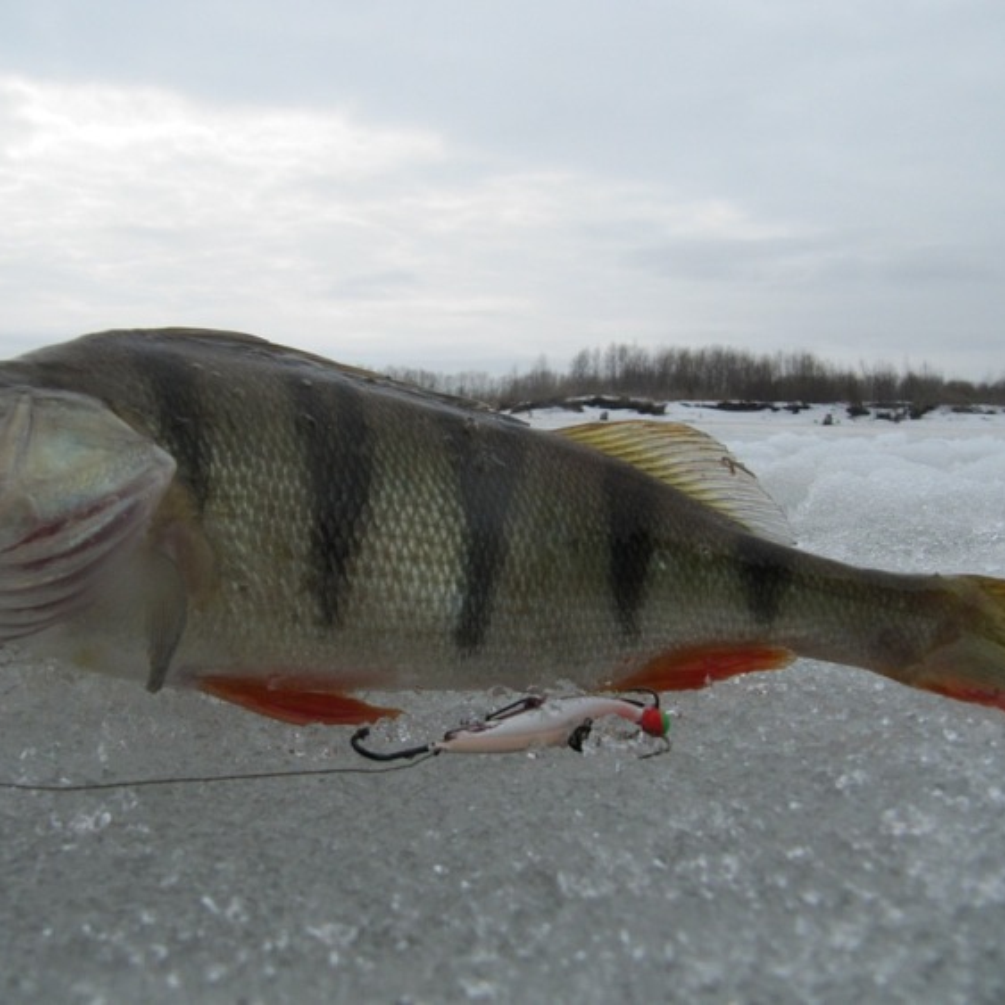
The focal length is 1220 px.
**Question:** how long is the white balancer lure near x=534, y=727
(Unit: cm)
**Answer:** 6.3 centimetres

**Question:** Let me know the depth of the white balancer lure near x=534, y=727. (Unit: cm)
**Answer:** 24.3 centimetres

